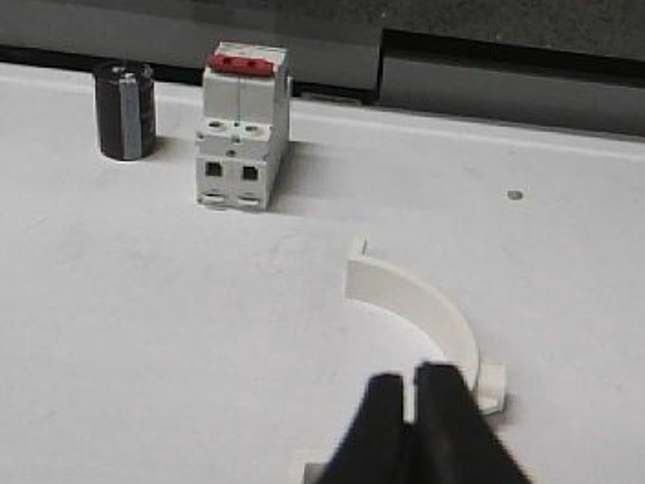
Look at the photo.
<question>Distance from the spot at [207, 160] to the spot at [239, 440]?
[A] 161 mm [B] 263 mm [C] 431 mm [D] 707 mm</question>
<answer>A</answer>
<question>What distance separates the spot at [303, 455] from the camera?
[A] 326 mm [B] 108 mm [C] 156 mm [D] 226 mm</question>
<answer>A</answer>
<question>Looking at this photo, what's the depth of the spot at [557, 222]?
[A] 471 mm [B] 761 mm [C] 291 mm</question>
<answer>A</answer>
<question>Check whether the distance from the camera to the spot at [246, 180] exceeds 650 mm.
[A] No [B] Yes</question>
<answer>A</answer>
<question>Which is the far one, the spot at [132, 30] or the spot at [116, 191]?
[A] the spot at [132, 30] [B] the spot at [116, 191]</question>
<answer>A</answer>
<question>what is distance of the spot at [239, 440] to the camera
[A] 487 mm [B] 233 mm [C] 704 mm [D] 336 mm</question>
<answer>D</answer>
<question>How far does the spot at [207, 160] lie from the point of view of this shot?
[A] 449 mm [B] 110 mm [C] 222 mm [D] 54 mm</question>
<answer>A</answer>
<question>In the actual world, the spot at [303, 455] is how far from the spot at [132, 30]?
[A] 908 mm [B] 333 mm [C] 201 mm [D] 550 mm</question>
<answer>B</answer>
